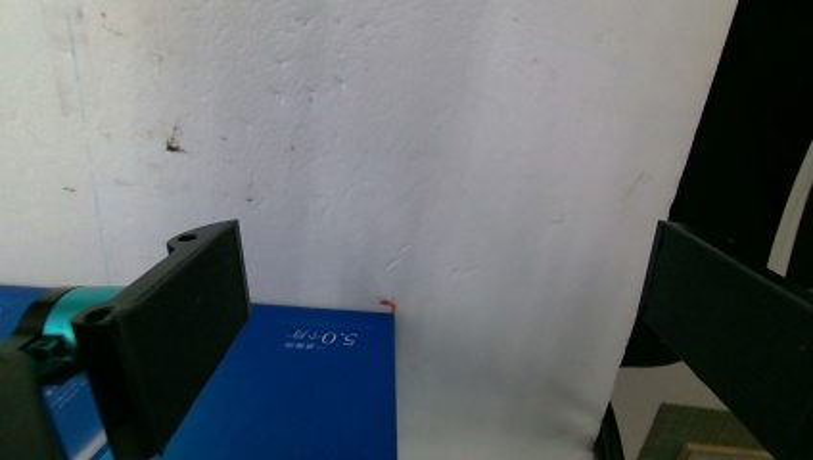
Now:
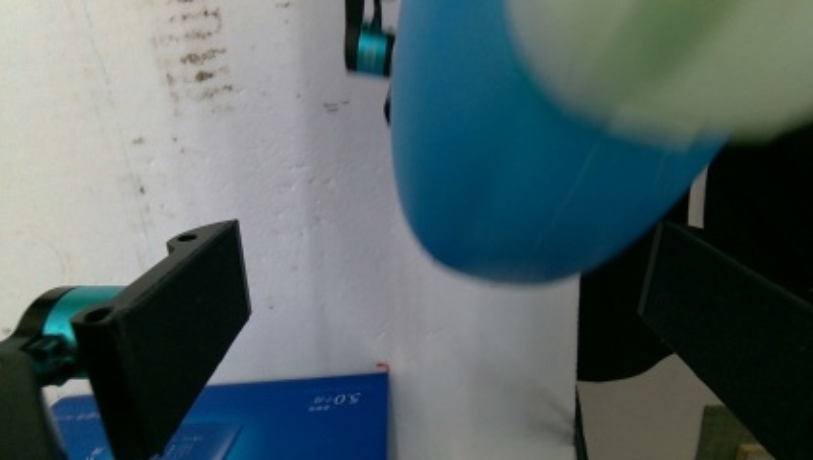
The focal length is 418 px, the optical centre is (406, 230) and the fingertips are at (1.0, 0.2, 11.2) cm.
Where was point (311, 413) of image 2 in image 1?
[290, 349]
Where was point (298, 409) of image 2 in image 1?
[272, 342]
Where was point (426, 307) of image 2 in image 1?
[461, 235]
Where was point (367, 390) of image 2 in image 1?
[366, 331]
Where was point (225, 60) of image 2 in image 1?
out of view
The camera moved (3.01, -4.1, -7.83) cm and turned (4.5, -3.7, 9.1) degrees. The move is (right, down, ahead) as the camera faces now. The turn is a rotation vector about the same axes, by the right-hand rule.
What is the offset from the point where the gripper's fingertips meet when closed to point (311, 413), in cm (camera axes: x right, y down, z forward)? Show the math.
Same point in image 1: (290, 349)
Lens distortion: small
With the camera's turn undone = (290, 349) rotated by (-4.5, 3.7, -9.1) degrees = (339, 398)
Disparity in x = 339 - 311 = 28 px
Pixels from centre = 339 - 406 = -67 px
Depth = (focal length × move right - pixels from centre × move ahead) / disparity = (418 × 3.01 - (-67) × (-7.83)) / 28 = (1258.18 - 524.61) / 28 = 733.57 / 28 = 26.2 cm
Right of the camera = (x - centre x) × depth / focal length = (311 - 406) × 26.2 / 418 = -6.0 cm
Down from the camera = (y - centre y) × depth / focal length = (413 - 230) × 26.2 / 418 = 11.5 cm
Offset = (right, down, depth) - fingertips = (-6.0, 11.5, 26.2) - (1.0, 0.2, 11.2) = (-7.0, 11.3, 15.0) cm
Is that point where the fingertips would close? no
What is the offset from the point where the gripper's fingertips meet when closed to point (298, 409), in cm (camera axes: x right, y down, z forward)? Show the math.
Same point in image 1: (272, 342)
Lens distortion: small
With the camera's turn undone = (272, 342) rotated by (-4.5, 3.7, -9.1) degrees = (320, 394)
Disparity in x = 320 - 298 = 22 px
Pixels from centre = 320 - 406 = -86 px
Depth = (focal length × move right - pixels from centre × move ahead) / disparity = (418 × 3.01 - (-86) × (-7.83)) / 22 = (1258.18 - 673.38) / 22 = 584.8 / 22 = 26.6 cm
Right of the camera = (x - centre x) × depth / focal length = (298 - 406) × 26.6 / 418 = -6.9 cm
Down from the camera = (y - centre y) × depth / focal length = (409 - 230) × 26.6 / 418 = 11.4 cm
Offset = (right, down, depth) - fingertips = (-6.9, 11.4, 26.6) - (1.0, 0.2, 11.2) = (-7.9, 11.2, 15.4) cm
Is that point where the fingertips would close? no
